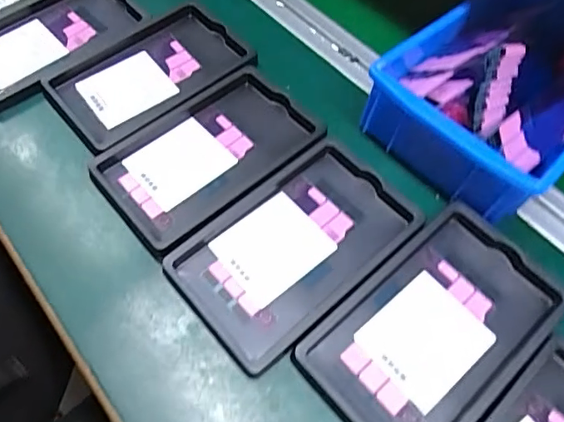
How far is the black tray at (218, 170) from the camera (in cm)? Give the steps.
Edge pixels: (118, 214), (281, 92)
Actual size ≈ 15.1 cm
Apparent size = √((281 − 118)² + (214 − 92)²) = 204 px
Focal length ≈ 530 px
Distance = focal length × actual size / apparent size = 530 × 15.1 / 204 = 39.2 cm
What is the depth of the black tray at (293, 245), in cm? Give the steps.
Edge pixels: (205, 325), (372, 171)
Actual size ≈ 15.1 cm
Apparent size = √((372 − 205)² + (325 − 171)²) = 227 px
Distance = focal length × actual size / apparent size = 530 × 15.1 / 227 = 35.3 cm
